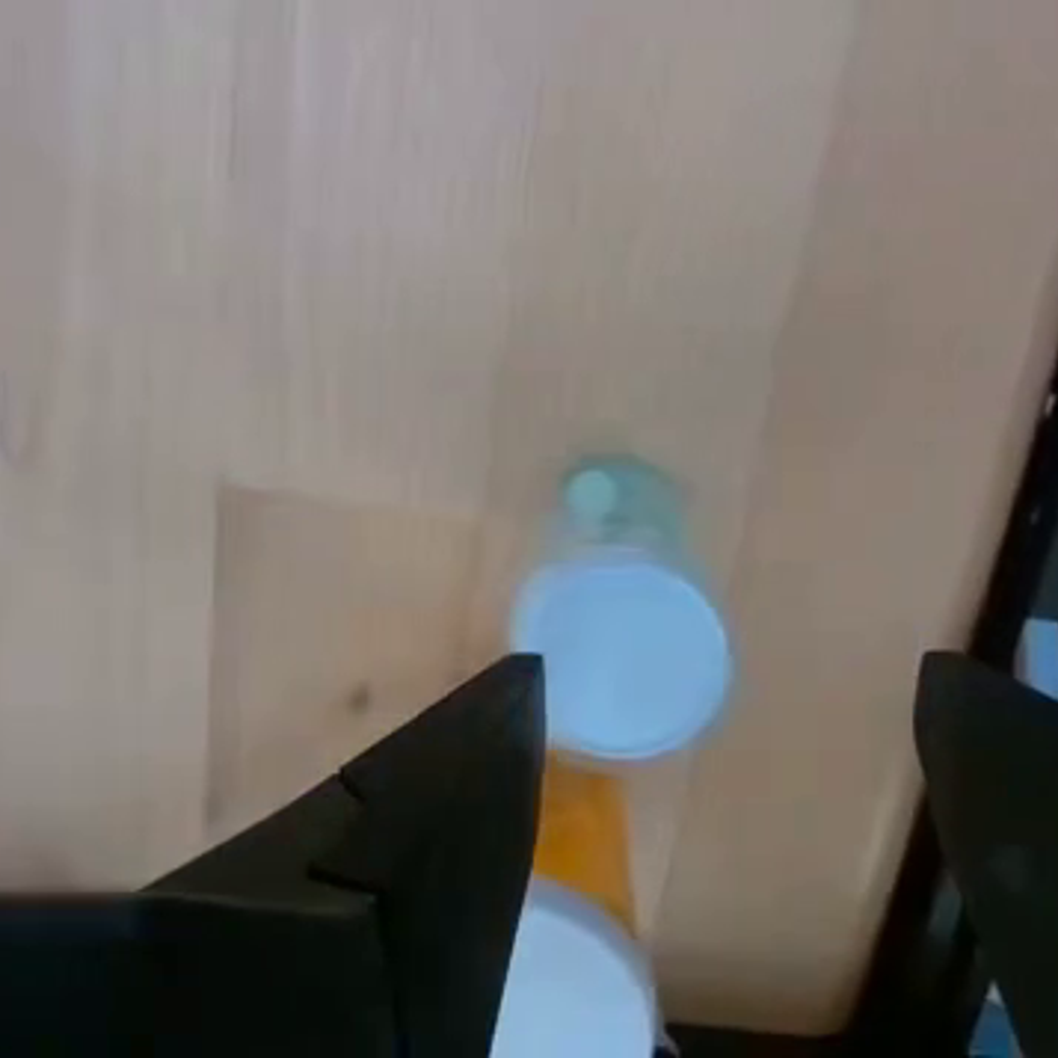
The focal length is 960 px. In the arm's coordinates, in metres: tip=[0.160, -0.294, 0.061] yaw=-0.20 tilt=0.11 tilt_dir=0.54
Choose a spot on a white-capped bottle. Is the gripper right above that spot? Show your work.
White-capped bottle: pixel (626, 650)
Where the gripper would land: (711, 663)
Offset right in the image ≈ -0.010 m
Offset up in the image ≈ 0.002 m
Image right, in the arm's axes = (cos(yaw), sin(yaw)) = (cos(-0.20), sin(-0.20)) = (0.980, -0.199)
Image up, in the arm's axes = (-sin(yaw), cos(yaw)) = (0.199, 0.980)
Move = offset right × image right + offset up × image up = -0.010 × (0.980, -0.199) + 0.002 × (0.199, 0.980) = (-0.009, 0.004) m
New position = tip + move = (0.160, -0.294) + (-0.009, 0.004) = (0.151, -0.290) m
Length of the move = √((-0.009)² + 0.004²) = 0.010 m
Lined up (within 0.02 m)? 0.010 < 0.02, so yes
